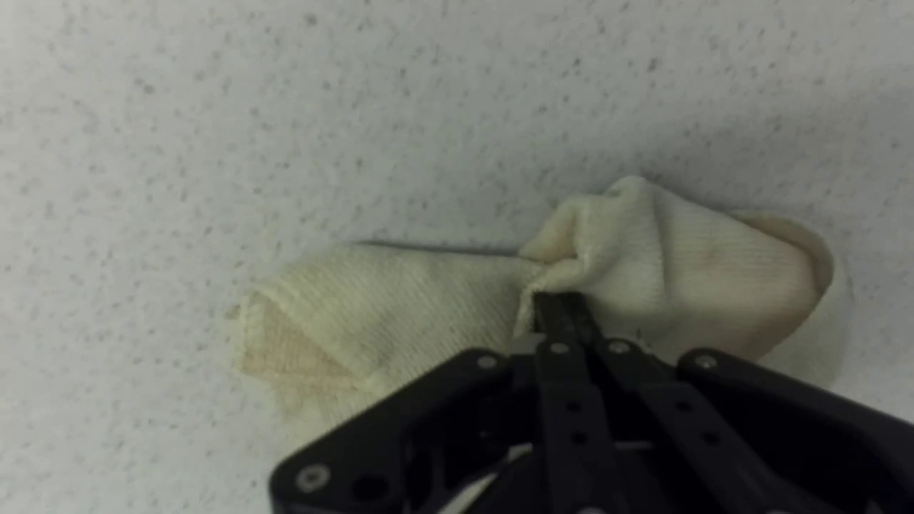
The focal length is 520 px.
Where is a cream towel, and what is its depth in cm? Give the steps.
Pixel: (696, 277)
Opposite edges: (241, 333), (843, 268)
Size in pixels = sqrt((843 - 241)^2 + (333 - 268)^2) = 605 px
True size: about 18.8 cm
Depth = focal length * true size / size in pixels = 520 * 18.8 / 605 = 16.2 cm
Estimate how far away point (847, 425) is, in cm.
9.8
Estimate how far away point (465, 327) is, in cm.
16.4
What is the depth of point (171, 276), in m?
0.16
